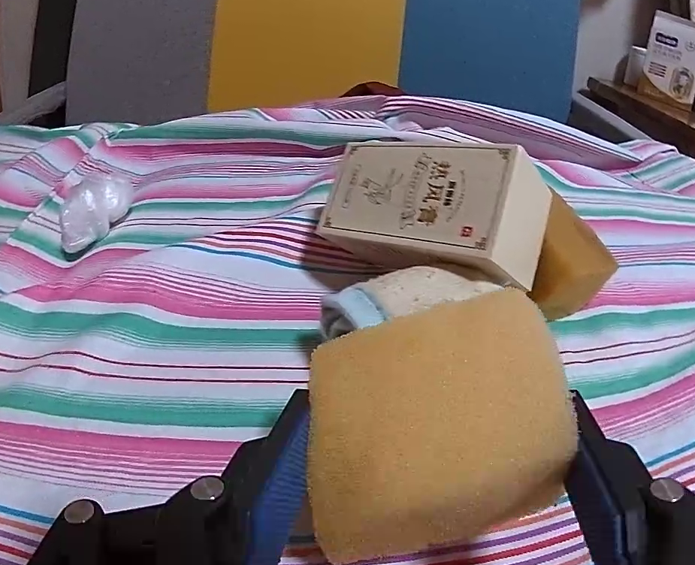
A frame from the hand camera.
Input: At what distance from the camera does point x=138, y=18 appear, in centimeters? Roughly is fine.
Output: 79 cm
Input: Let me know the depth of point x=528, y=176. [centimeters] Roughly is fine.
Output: 18 cm
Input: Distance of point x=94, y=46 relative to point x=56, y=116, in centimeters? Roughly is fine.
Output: 18 cm
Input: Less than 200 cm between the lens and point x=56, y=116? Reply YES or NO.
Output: YES
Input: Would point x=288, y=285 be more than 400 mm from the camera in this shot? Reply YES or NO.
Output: NO
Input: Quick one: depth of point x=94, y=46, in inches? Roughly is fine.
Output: 32 in
